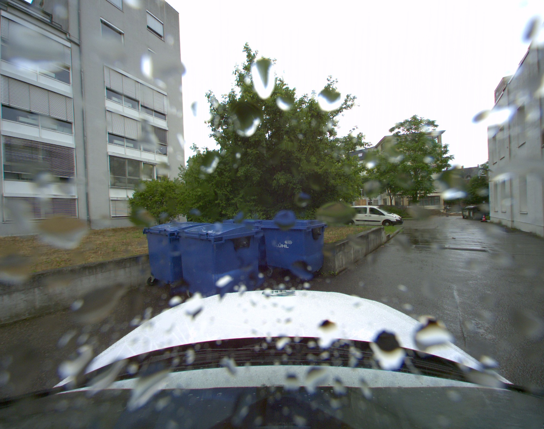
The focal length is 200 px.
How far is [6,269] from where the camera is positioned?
12.0 feet

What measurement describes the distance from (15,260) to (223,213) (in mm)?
5260

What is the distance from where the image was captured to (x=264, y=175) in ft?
26.4

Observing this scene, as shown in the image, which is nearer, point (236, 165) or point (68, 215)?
point (236, 165)

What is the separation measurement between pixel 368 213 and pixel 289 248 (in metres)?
15.1

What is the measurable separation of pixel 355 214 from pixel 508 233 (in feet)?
29.8

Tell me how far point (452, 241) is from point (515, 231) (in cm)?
498

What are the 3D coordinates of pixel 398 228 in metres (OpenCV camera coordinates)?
(8.67, 1.03, 14.40)

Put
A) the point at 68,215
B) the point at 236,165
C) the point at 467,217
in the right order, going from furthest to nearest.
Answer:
the point at 467,217
the point at 68,215
the point at 236,165

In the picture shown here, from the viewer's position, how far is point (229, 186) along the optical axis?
8654 millimetres

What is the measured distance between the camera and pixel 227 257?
3.03 m

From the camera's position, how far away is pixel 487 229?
12489 mm

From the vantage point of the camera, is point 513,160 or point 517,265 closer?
point 517,265

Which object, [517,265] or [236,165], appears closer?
[517,265]

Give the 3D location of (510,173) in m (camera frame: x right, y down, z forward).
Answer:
(14.30, -2.42, 12.41)

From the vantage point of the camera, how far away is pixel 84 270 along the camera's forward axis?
11.7 feet

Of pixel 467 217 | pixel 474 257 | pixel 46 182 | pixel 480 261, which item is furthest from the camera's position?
pixel 467 217

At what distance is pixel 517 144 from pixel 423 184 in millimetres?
16959

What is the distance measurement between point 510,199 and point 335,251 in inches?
594

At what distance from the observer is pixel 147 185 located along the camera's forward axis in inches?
492

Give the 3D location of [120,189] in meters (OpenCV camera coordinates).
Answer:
(-11.26, -1.68, 14.74)

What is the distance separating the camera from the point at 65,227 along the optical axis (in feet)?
40.1

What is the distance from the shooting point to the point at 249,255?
336cm
